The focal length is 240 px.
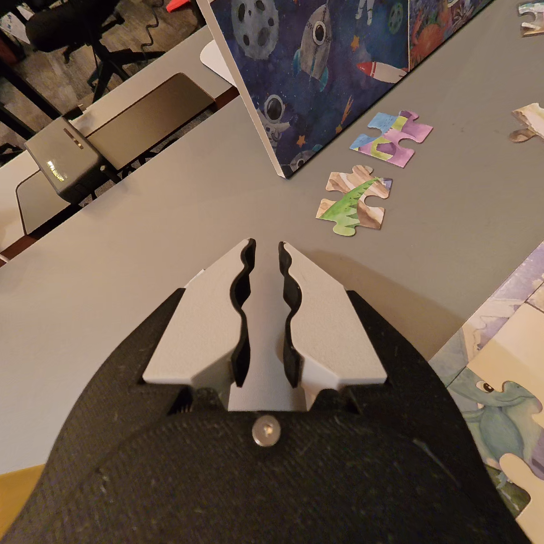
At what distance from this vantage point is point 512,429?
0.382ft

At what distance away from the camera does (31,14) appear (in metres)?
1.474

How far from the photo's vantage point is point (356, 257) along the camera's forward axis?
0.543 ft

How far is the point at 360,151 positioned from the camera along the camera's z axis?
19.6 centimetres

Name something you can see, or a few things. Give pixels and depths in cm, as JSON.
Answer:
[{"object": "picture board", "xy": [309, 61], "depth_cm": 16.0}, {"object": "grey table", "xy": [140, 245], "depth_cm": 21.5}]

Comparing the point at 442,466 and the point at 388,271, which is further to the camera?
the point at 388,271

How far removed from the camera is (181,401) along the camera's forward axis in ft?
0.198

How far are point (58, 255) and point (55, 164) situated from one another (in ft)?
0.344

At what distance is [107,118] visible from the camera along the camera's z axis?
30.5cm

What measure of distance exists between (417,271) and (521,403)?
3.12 inches

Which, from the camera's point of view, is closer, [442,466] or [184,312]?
[442,466]

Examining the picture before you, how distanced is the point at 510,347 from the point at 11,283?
399 mm

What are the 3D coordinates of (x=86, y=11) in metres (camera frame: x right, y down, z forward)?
(-0.979, -1.374, 1.226)

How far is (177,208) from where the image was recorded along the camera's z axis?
0.220 metres

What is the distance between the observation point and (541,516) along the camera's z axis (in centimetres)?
10.5

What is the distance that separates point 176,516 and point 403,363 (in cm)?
6.2

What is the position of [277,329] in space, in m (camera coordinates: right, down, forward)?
(0.003, 0.038, 0.161)

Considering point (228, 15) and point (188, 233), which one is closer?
point (228, 15)
